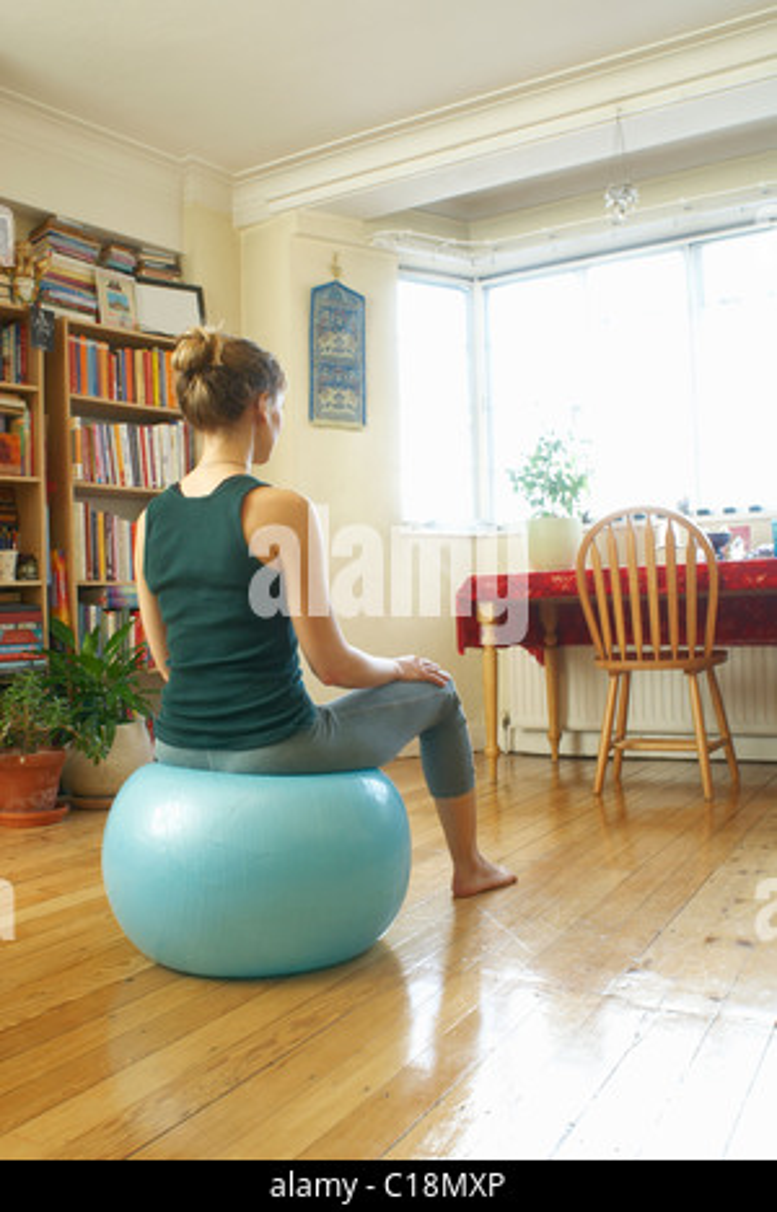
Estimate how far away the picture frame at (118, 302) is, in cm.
400.4
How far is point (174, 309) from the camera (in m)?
4.19
